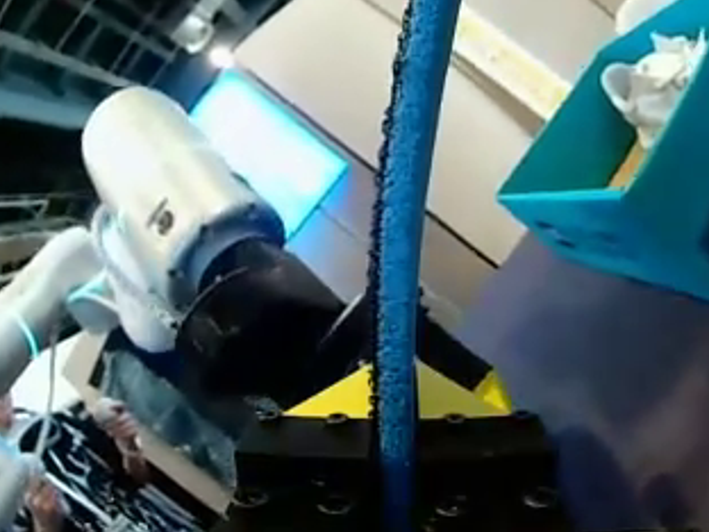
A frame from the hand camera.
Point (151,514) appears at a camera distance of one hundred four centimetres.
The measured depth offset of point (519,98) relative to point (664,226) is one hundred seventy-two centimetres.
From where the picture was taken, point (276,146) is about one hundred eighty-one centimetres away.
